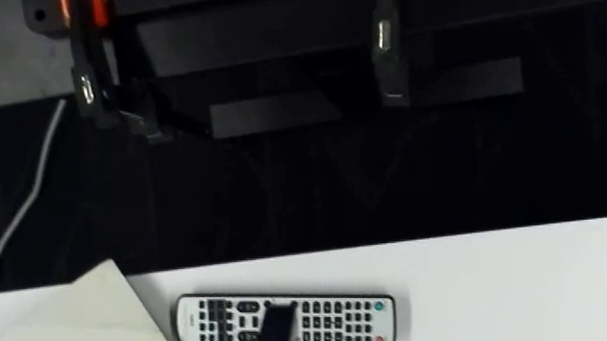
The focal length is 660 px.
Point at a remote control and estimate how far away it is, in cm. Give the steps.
Location: (340, 321)
Edges: (176, 322), (395, 322)
Apparent size = 395 - 176 = 219 px
Actual size ≈ 20.4 cm
Distance = focal length × actual size / apparent size = 660 × 20.4 / 219 = 61.5 cm
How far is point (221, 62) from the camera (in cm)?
46.5
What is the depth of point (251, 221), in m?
1.335
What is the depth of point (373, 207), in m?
1.310
